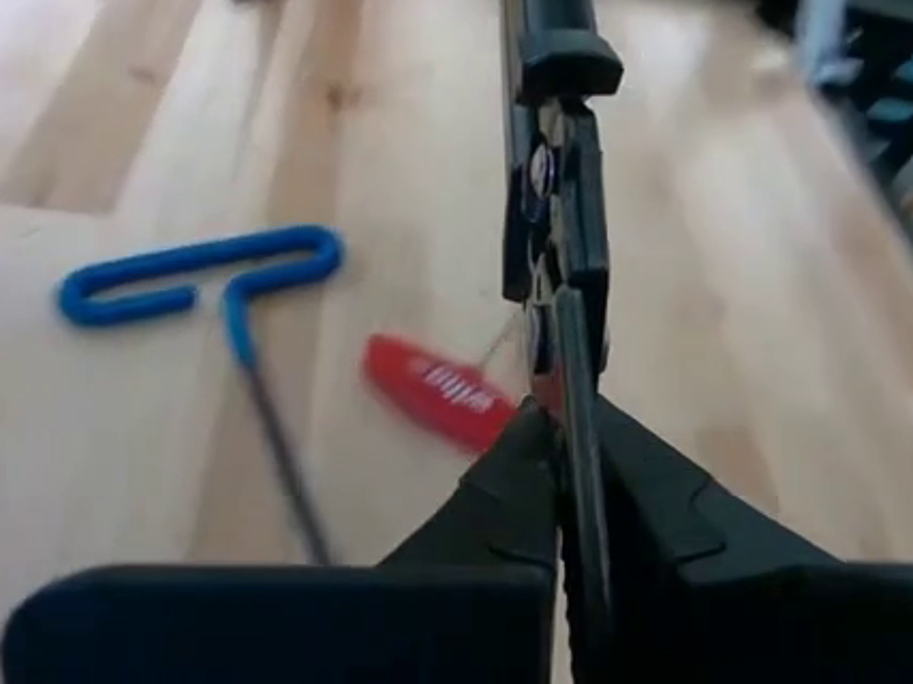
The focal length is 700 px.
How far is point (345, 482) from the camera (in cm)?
22.9
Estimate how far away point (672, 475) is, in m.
0.076
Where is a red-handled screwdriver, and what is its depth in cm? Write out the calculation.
Position in the image: (430, 390)
Edges: (415, 421), (450, 360)
Size in pixels = √((450 - 415)² + (421 - 360)²) = 70 px
True size ≈ 2.5 cm
Distance = focal length · true size / size in pixels = 700 · 2.5 / 70 = 25.0 cm
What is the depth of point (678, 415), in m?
0.280
